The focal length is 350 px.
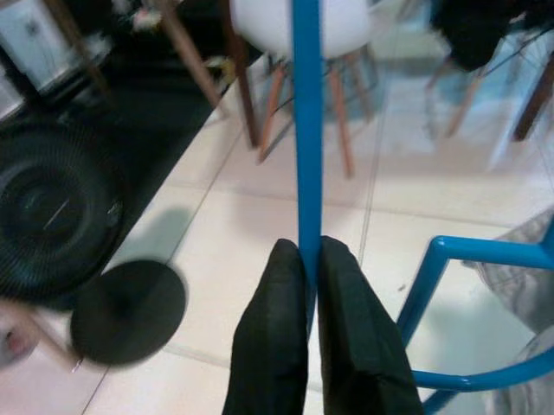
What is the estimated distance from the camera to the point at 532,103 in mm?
1177

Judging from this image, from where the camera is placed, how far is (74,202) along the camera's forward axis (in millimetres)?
734

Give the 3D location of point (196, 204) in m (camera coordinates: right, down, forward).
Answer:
(-0.274, -0.014, 1.163)

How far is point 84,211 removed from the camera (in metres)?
0.742

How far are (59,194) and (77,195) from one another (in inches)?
1.29

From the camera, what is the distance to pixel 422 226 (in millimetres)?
1039

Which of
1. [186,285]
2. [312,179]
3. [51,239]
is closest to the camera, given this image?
[312,179]

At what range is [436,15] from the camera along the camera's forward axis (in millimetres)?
1158

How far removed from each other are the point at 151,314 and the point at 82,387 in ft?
0.717

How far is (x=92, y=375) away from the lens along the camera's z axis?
0.863 meters

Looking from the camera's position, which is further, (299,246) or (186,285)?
(186,285)

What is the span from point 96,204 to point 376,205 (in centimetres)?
78.3

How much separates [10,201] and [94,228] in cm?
15.5

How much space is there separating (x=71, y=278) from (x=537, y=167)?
1.391m

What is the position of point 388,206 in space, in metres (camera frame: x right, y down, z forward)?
(0.340, -0.008, 1.103)

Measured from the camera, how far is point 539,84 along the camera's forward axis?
1119mm

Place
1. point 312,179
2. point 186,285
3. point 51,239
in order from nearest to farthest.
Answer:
point 312,179
point 51,239
point 186,285

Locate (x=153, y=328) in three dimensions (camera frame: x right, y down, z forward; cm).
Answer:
(-32.5, 30.8, 90.6)

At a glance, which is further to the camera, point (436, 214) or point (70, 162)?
point (436, 214)

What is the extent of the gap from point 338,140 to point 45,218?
982 mm

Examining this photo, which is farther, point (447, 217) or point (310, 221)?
point (447, 217)

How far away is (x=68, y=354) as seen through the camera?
2.891 feet

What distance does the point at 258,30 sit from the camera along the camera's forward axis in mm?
893
